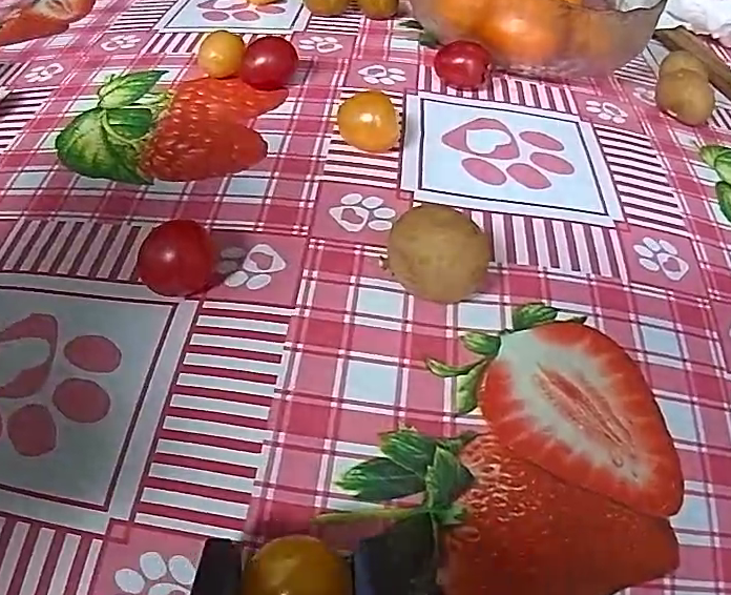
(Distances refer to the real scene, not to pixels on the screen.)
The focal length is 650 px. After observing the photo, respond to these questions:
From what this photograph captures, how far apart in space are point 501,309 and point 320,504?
0.074 metres

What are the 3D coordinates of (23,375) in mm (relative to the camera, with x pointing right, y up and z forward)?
(-87, -18, 149)

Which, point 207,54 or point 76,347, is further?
point 207,54

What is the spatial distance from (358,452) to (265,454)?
0.021 m

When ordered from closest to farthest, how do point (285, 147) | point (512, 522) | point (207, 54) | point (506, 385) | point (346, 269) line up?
point (512, 522), point (506, 385), point (346, 269), point (285, 147), point (207, 54)

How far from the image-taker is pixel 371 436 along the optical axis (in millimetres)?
144

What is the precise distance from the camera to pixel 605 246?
19.5cm

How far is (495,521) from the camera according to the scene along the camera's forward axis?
13.1 centimetres

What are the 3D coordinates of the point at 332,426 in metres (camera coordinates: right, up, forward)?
(-0.007, -0.029, 0.145)

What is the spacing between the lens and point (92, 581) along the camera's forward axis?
0.377 feet

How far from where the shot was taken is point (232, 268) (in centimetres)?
17.7

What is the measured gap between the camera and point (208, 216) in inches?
7.59

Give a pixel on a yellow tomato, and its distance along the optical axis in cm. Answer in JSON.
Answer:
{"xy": [295, 590], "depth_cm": 10.4}

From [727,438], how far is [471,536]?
0.079 m

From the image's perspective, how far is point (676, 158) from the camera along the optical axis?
239 millimetres

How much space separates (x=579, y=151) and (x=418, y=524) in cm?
16.1

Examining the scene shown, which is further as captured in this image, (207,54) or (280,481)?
(207,54)

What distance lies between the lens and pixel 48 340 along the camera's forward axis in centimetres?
15.7
